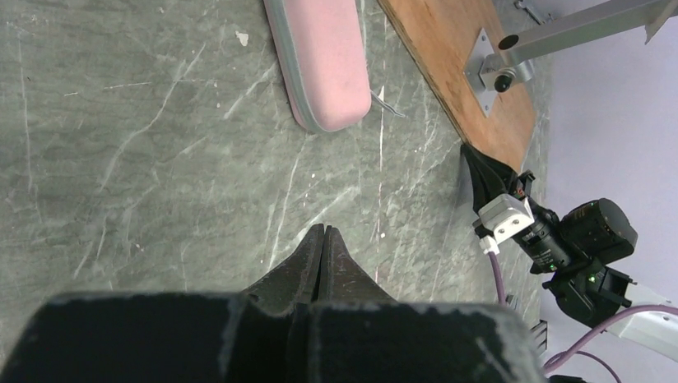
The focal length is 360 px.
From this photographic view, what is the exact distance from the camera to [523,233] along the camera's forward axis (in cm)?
45.8

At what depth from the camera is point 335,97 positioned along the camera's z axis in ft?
0.985

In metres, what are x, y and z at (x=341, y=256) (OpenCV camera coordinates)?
(0.001, 0.019, 0.107)

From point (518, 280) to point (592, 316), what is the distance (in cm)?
29.7

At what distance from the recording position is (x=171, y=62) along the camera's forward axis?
10.16 inches

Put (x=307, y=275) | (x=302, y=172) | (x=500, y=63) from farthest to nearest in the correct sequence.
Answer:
(x=500, y=63) → (x=302, y=172) → (x=307, y=275)

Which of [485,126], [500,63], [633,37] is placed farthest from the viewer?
[633,37]

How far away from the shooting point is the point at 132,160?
24.3 centimetres

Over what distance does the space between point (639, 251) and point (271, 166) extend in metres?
0.819

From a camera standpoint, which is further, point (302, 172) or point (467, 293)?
point (467, 293)

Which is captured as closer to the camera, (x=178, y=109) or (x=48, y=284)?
(x=48, y=284)

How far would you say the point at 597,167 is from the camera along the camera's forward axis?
786 mm

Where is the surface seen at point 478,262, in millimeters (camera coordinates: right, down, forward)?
(237, 121, 600)

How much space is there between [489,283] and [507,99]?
33.2 centimetres

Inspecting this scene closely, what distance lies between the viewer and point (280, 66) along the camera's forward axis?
311 mm

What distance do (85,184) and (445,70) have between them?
43.8 centimetres

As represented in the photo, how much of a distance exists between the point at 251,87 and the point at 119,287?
182mm

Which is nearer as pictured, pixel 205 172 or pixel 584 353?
pixel 205 172

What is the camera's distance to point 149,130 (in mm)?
250

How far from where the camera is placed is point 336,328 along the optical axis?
3.2 cm

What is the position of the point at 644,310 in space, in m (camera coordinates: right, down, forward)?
(0.367, 0.143, 0.418)

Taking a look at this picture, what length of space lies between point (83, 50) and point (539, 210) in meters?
0.496

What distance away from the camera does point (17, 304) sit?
0.677 ft
